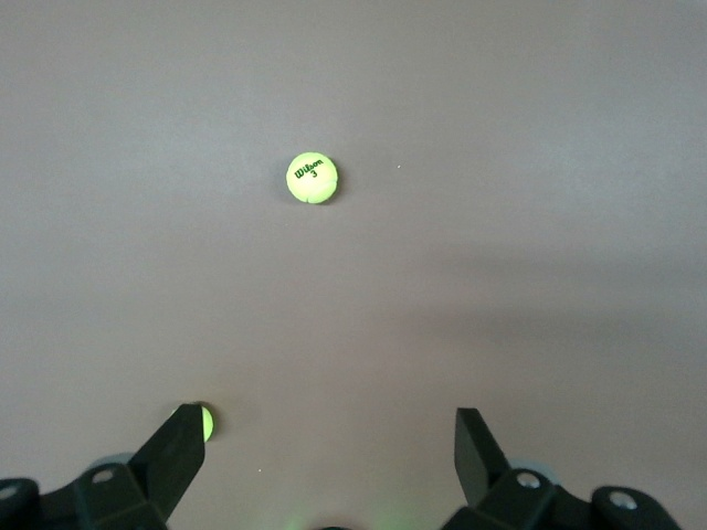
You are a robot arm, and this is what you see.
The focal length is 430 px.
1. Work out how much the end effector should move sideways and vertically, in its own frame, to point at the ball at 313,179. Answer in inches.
left 1.9 in; up 5.7 in
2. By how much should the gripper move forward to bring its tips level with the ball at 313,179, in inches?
16.3 in
